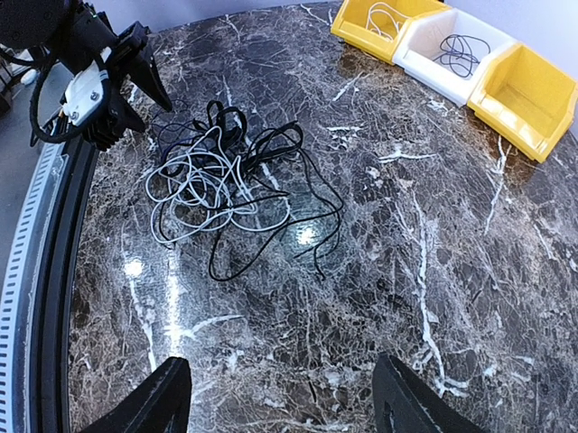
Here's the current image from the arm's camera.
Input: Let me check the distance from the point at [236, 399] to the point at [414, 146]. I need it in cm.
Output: 31.1 cm
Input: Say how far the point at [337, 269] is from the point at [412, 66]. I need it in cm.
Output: 29.3 cm
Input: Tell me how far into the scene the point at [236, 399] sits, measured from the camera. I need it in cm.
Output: 21.1 cm
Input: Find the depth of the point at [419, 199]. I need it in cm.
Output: 28.8 cm
